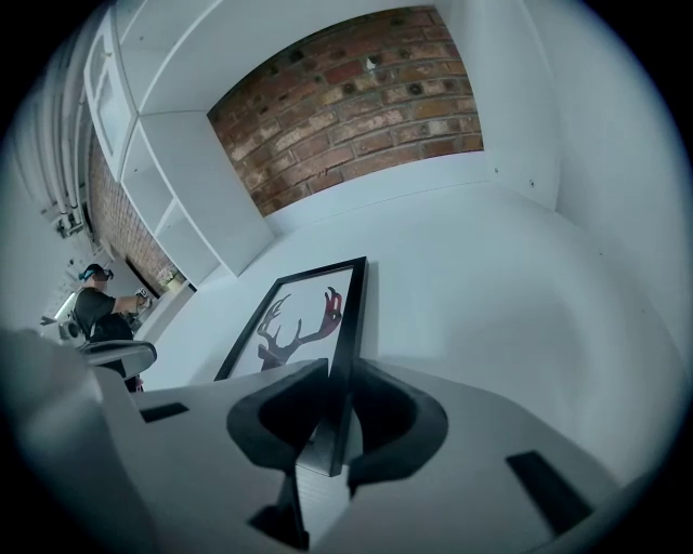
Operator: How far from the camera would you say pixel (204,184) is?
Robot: I'd estimate 31.0 centimeters.
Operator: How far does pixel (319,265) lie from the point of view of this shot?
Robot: I'd estimate 26.3 centimeters.
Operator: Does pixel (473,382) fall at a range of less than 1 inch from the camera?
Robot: No.
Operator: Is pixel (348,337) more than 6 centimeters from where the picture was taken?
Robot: Yes.
